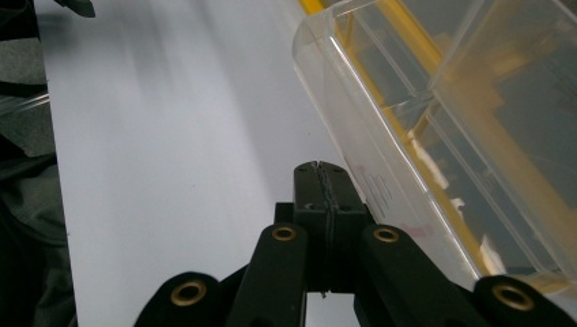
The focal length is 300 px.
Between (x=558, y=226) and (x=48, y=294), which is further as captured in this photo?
(x=48, y=294)

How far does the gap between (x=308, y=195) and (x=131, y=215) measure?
25.3 cm

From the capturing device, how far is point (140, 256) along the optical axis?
268mm

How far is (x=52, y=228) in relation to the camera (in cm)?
37.0

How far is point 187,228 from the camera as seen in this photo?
274 millimetres

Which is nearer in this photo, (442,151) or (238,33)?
(442,151)

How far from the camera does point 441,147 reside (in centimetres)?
21.8

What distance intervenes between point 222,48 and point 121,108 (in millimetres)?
135

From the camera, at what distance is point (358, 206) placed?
8.3 centimetres

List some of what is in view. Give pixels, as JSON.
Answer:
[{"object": "clear drawer", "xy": [408, 136]}]

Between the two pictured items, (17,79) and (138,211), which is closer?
(138,211)

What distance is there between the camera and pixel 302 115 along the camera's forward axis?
12.16 inches

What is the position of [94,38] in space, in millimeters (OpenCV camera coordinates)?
(-251, -161, 380)

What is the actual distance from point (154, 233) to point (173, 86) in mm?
167

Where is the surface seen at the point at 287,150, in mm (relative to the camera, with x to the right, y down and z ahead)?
(0, -13, 295)

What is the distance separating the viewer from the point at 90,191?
0.30 metres

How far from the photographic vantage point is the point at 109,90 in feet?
1.13

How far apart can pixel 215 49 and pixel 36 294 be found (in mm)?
358
